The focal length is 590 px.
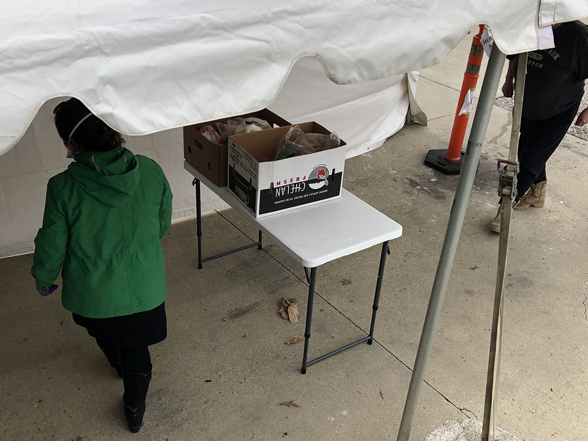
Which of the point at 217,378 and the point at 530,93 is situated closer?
the point at 217,378

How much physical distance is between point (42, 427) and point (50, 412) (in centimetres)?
10

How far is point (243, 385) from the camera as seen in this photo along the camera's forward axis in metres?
3.22

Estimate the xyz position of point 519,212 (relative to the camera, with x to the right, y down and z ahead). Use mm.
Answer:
(1963, -70, 5060)

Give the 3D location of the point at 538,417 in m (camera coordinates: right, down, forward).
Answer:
(1.32, 1.06, 3.11)

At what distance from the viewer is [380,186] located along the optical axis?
5.31m

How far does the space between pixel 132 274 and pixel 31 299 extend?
5.22 ft

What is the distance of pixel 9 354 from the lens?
3.35 meters

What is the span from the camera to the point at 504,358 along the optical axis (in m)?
3.50

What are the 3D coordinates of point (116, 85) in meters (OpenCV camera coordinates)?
(-0.42, -0.32, 1.41)

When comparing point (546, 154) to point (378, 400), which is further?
point (546, 154)

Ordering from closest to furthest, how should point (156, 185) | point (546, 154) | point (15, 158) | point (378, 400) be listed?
point (156, 185), point (378, 400), point (15, 158), point (546, 154)

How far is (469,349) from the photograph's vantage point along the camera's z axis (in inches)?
140

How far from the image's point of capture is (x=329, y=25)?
1613 millimetres

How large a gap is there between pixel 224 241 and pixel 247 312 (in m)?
0.85

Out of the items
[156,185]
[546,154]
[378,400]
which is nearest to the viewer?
[156,185]

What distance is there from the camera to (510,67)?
4875 mm

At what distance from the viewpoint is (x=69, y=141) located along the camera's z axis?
91.2 inches

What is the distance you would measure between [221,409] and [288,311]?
852mm

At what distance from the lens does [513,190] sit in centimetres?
203

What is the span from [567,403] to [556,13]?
7.42ft

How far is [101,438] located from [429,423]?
165 cm

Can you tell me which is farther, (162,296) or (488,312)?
(488,312)
